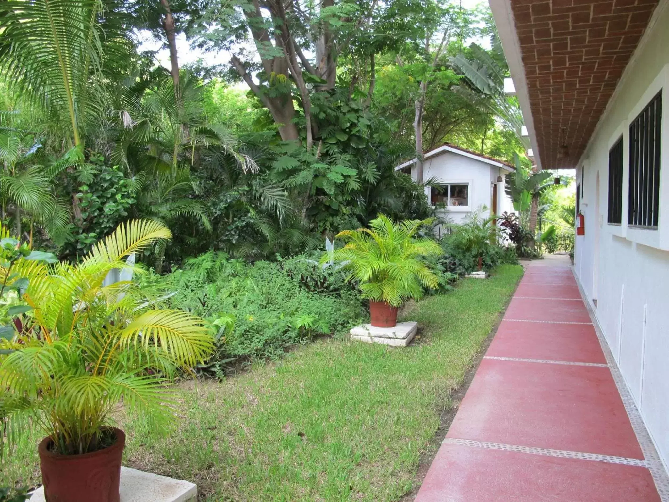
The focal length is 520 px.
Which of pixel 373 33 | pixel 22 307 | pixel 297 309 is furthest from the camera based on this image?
pixel 373 33

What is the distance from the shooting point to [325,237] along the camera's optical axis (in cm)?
1080

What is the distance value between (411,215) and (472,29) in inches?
340

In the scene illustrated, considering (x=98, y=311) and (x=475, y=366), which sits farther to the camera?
(x=475, y=366)

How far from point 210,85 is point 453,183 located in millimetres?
9120

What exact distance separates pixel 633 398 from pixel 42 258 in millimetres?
4599

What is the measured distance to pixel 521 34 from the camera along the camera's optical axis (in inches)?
152

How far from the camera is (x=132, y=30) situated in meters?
8.50

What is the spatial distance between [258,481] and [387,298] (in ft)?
11.3

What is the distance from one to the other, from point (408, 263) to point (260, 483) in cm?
369

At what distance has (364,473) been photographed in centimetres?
325

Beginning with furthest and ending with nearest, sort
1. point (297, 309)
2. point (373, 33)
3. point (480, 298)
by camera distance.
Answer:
point (373, 33), point (480, 298), point (297, 309)

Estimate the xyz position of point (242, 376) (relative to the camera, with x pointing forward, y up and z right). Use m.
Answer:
(5.16, -1.24, -0.90)

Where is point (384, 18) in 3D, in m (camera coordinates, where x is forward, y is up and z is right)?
(11.55, 5.11, 1.10)

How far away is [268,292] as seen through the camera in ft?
23.8

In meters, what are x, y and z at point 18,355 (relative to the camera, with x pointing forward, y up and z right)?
(2.27, -0.45, -1.37)

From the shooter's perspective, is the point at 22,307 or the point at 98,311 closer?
the point at 22,307

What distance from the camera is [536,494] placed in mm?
3068

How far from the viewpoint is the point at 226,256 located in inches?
354

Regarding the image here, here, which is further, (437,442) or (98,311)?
(437,442)

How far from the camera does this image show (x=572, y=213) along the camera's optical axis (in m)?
20.8

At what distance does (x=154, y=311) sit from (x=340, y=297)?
497cm

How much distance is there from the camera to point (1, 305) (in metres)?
4.13
